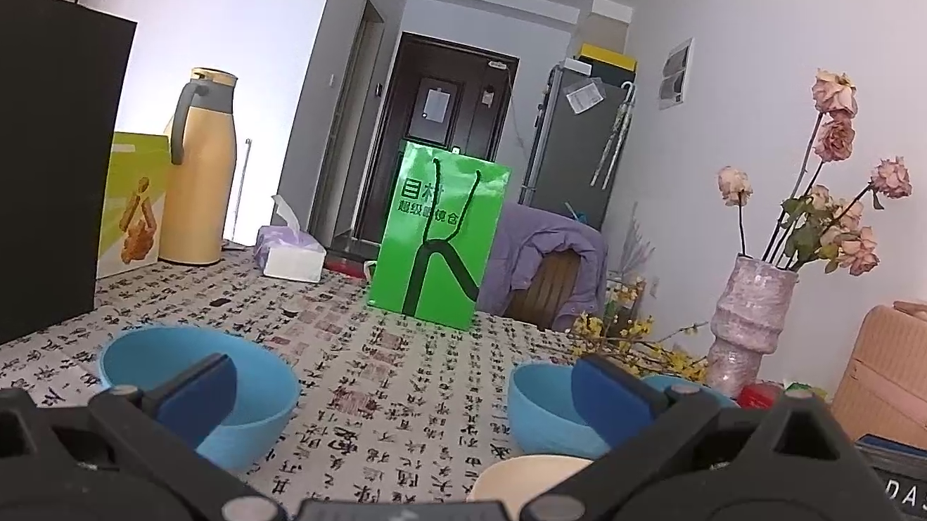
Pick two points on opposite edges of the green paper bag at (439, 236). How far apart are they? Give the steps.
Actual size ≈ 17.3 cm
Endpoints: (387, 223), (489, 249)
Apparent size = √((489 - 387)² + (249 - 223)²) = 105 px
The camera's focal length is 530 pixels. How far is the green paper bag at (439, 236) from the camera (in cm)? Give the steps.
Depth = focal length · actual size / apparent size = 530 · 17.3 / 105 = 87.3 cm
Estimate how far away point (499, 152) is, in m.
5.24
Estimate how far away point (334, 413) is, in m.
0.50
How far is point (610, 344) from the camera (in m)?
0.86
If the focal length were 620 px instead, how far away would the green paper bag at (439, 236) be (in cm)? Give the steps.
Depth = focal length · actual size / apparent size = 620 · 17.3 / 105 = 102.2 cm
